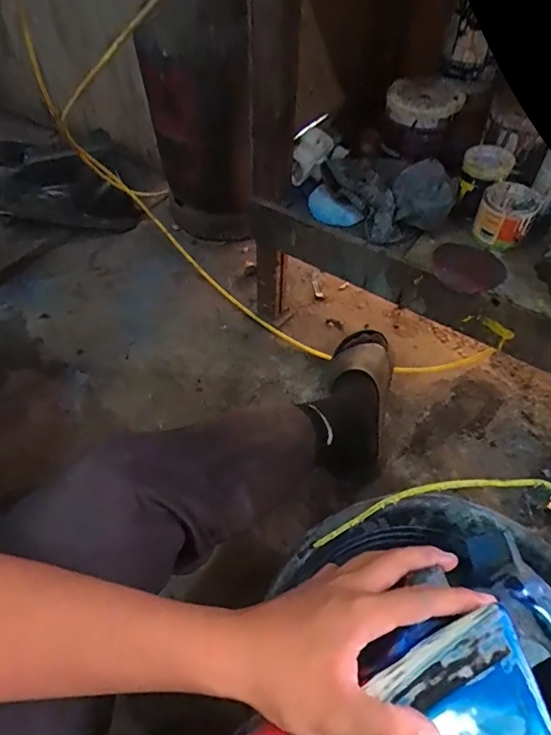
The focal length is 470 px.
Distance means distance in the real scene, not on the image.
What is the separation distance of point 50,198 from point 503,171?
0.93 meters

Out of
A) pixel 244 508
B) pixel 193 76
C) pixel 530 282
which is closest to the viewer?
pixel 244 508

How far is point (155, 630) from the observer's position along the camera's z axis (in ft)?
0.94

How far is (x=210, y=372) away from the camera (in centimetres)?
90.6

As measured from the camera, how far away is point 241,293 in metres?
0.99

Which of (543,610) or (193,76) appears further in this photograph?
(193,76)

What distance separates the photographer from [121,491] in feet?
1.31

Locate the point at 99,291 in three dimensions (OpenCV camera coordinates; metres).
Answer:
(-0.384, -0.166, 1.030)

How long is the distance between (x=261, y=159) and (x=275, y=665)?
653 millimetres

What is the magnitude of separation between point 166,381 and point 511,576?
68.0 cm

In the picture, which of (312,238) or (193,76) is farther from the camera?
(193,76)

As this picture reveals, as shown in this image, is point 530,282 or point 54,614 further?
point 530,282

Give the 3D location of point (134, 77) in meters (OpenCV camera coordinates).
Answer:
(-0.321, -0.662, 1.076)

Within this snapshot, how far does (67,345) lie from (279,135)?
2.031 feet

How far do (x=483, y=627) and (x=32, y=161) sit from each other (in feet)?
3.89

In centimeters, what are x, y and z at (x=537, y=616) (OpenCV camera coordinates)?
(18.5, 17.6, 33.3)

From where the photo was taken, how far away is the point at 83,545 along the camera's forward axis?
386 mm

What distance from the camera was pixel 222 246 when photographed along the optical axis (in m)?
1.10

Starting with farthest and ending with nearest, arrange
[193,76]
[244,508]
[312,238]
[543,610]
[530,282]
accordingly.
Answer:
1. [193,76]
2. [312,238]
3. [530,282]
4. [244,508]
5. [543,610]

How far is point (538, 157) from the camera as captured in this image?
0.66m

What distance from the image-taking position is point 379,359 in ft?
2.59

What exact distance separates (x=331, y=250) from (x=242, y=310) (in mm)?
268

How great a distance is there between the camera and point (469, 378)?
0.86m
